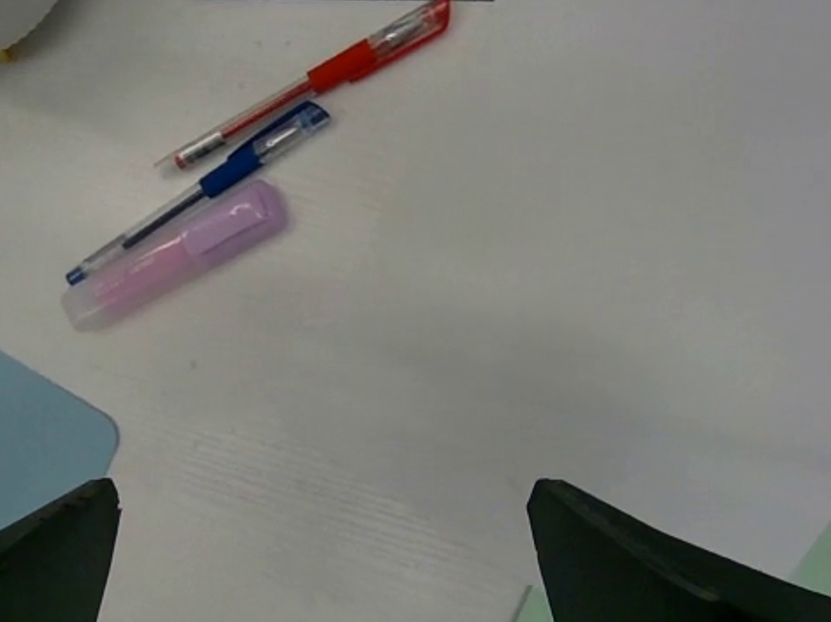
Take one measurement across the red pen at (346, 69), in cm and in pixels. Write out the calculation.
Actual span ≈ 13.6 cm
Opposite edges: (176, 167), (450, 10)
Span in pixels = sqrt((450 - 176)^2 + (167 - 10)^2) = 316 px
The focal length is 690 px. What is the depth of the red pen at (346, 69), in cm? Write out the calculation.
Depth = focal length * actual span / span in pixels = 690 * 13.6 / 316 = 29.7 cm
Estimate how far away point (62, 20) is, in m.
0.331
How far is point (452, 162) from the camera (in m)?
0.293
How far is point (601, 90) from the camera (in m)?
0.275
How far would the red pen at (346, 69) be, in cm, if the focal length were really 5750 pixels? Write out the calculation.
Depth = focal length * actual span / span in pixels = 5750 * 13.6 / 316 = 247.5 cm
